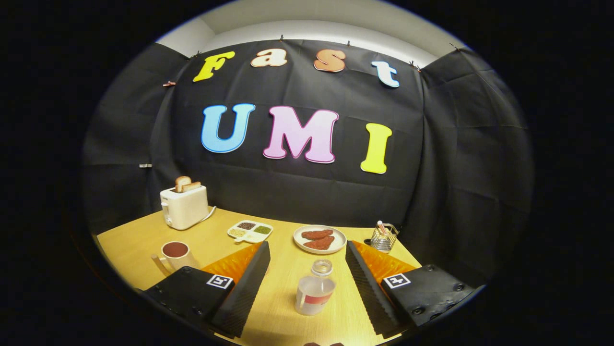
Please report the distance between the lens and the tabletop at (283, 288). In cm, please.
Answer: I'd say 28.0 cm.
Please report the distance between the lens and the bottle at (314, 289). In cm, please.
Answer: Its depth is about 18.4 cm.
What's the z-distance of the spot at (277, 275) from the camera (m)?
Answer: Estimated at 0.329 m.
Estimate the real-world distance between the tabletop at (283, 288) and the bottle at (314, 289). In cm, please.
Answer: The distance is about 15.7 cm.
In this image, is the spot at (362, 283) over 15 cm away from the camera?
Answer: nope
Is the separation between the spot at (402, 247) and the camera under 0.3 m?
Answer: nope
